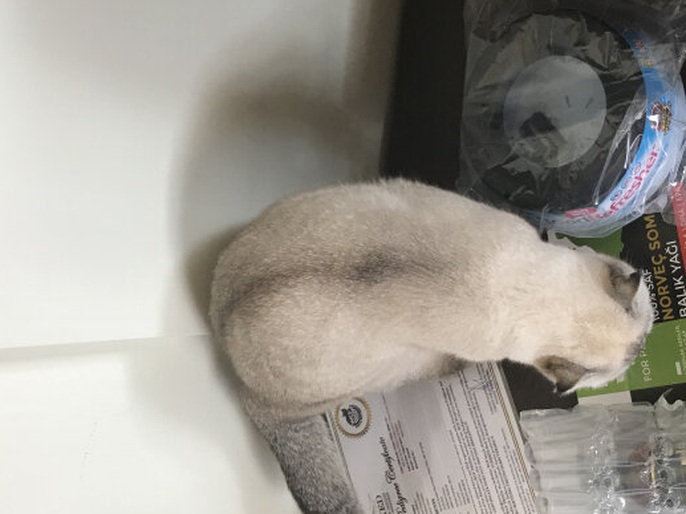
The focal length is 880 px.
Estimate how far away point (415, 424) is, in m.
0.923
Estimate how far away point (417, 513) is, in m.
0.916
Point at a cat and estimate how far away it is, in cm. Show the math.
Pixel: (401, 312)
Edge pixels: (218, 340), (636, 276)
Size in the image = sqrt((636 - 218)^2 + (340 - 276)^2) = 423 px
True size ≈ 38.2 cm
Distance = focal length * true size / size in the image = 880 * 38.2 / 423 = 79.5 cm
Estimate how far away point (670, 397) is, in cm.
78.3
